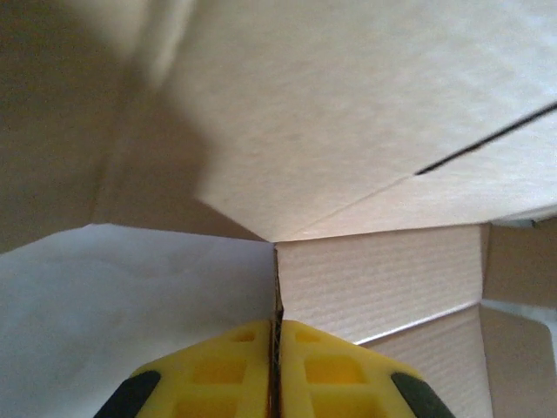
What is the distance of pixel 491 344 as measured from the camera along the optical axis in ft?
0.65

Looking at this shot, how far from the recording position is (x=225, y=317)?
12.3cm

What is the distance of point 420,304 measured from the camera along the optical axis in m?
0.17

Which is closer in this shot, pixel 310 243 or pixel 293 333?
pixel 293 333

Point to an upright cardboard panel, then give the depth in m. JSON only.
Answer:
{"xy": [374, 287], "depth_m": 0.156}

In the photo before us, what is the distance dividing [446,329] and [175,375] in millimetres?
167

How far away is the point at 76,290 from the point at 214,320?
4.5 centimetres

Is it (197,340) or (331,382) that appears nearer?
(331,382)

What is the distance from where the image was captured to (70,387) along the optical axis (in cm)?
9.7

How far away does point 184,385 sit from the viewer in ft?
0.20

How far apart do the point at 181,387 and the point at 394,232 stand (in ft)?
0.43

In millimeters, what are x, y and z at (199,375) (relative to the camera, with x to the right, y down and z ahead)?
(-15, 34, 70)

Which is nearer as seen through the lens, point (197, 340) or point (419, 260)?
point (197, 340)

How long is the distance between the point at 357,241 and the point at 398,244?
0.091 ft

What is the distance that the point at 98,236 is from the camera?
105 millimetres

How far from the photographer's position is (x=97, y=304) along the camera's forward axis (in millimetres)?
103

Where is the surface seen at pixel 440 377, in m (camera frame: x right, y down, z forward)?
(0.087, 0.085, 0.175)

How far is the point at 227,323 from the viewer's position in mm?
123
